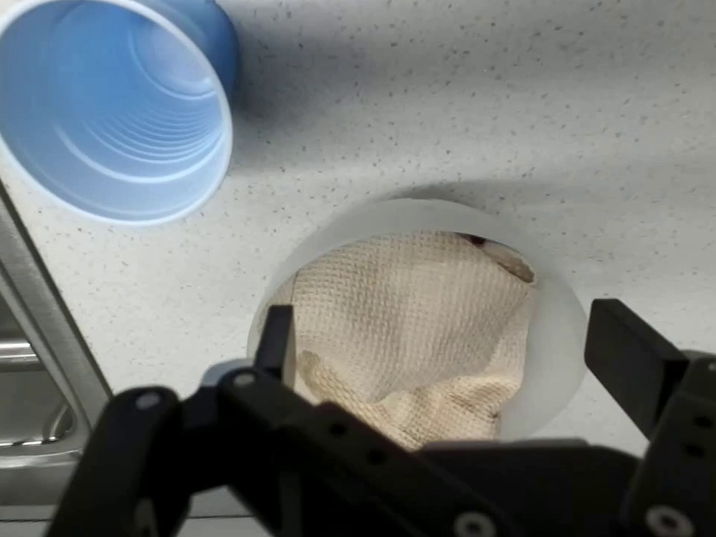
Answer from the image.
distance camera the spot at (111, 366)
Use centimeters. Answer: 45.5 centimeters
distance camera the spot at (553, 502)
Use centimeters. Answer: 8.4 centimeters
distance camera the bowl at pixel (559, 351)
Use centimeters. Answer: 34.8 centimeters
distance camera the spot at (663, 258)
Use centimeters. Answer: 38.3 centimeters
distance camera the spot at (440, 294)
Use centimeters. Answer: 32.2 centimeters
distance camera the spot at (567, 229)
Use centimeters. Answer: 36.9 centimeters
